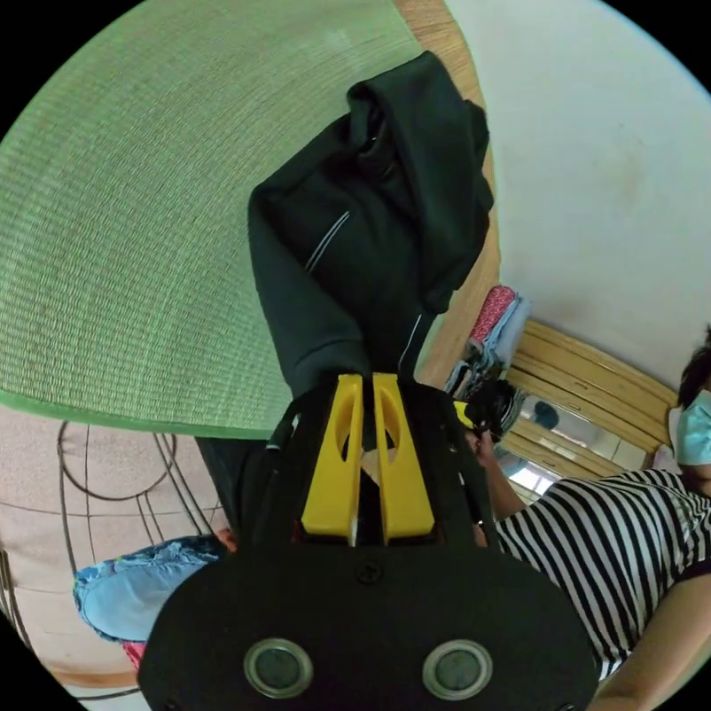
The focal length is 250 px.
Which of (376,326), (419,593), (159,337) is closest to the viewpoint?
(419,593)

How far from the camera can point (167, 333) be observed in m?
0.239

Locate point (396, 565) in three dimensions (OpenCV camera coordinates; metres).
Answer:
(0.009, 0.047, 0.043)

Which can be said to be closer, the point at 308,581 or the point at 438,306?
the point at 308,581

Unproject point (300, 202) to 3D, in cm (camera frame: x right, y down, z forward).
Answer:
(-7.6, -21.0, 30.7)

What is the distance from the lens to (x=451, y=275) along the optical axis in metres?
0.645

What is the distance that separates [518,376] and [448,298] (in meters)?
1.215

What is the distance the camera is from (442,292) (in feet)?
2.221

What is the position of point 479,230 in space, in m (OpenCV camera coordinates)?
(0.334, -0.357, 0.600)

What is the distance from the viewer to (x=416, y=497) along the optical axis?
0.064 m

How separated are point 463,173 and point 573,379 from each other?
64.53 inches

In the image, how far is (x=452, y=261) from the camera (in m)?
0.577

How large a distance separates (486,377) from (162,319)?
1.416 m

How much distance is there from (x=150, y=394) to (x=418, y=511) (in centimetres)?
31.0

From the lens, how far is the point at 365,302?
1.579 ft

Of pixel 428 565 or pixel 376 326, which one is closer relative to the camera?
pixel 428 565

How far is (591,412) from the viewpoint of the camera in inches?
46.55

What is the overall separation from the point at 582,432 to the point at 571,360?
512 millimetres

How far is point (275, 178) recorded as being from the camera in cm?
25.6

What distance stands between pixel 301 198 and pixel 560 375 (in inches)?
73.16

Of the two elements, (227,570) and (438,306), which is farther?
(438,306)

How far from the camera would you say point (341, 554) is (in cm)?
4.6

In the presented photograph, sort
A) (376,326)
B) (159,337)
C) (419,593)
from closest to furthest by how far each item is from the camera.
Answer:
(419,593), (159,337), (376,326)
